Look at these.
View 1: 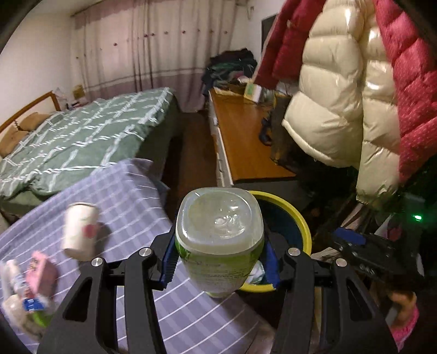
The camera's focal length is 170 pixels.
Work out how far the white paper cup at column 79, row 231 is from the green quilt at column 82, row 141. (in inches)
about 39.3 inches
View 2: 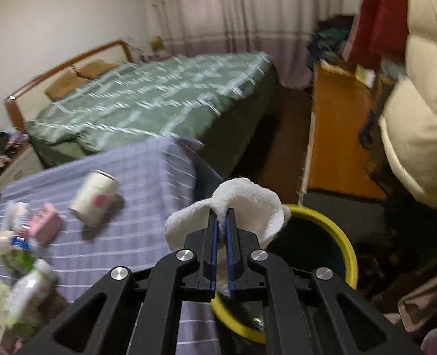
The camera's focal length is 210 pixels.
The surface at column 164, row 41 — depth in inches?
about 108.2 inches
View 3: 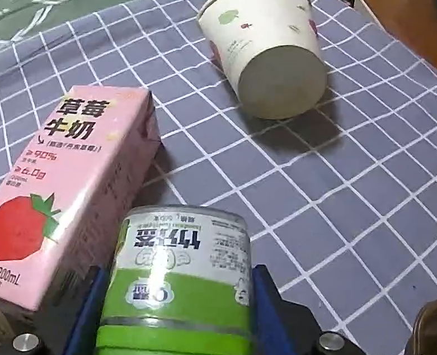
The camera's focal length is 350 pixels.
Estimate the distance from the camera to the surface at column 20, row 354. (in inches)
about 2.4 inches
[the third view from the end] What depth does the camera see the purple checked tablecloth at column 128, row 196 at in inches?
about 11.6 inches
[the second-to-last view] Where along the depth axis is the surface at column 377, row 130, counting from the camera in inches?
about 18.9 inches
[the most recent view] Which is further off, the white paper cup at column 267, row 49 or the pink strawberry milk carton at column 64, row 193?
the white paper cup
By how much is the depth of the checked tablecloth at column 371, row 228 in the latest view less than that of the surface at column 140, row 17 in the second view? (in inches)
89.8 inches
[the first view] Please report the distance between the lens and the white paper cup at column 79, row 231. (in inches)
about 7.3 inches
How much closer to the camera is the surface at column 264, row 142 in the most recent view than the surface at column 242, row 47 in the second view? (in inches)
88.3 inches
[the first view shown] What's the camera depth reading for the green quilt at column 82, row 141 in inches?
about 32.8 inches
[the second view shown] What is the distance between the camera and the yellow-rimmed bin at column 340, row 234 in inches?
about 11.5 inches
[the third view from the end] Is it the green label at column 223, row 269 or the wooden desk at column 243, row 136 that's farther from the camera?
the wooden desk
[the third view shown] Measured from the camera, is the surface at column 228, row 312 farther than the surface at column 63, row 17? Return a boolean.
false
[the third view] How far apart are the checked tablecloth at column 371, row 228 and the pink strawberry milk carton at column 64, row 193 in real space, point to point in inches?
about 5.6 inches
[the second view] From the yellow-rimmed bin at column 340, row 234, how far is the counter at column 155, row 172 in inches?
about 13.5 inches
